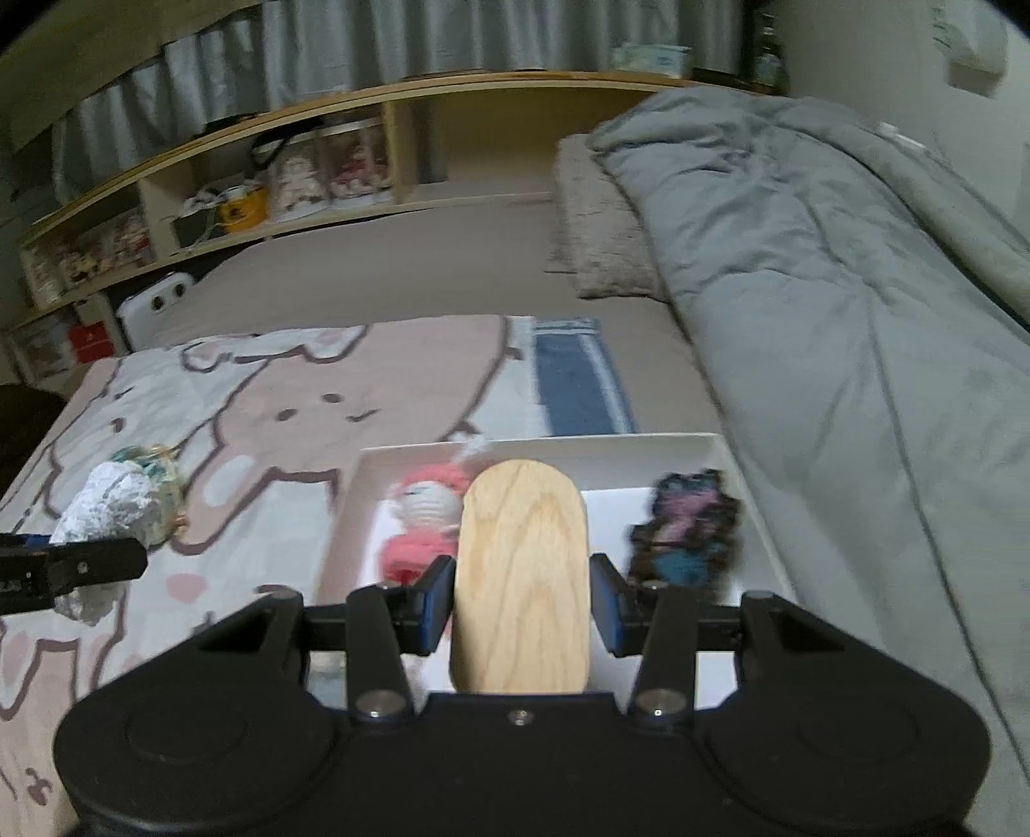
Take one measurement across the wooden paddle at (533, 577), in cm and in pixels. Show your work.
Real size ≈ 3.7 cm
Edges: (456, 576), (588, 578)
Size in the image = √((588 − 456)² + (578 − 576)²) = 132 px
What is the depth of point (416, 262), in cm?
76.0
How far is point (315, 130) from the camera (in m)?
0.867
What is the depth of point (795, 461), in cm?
33.8
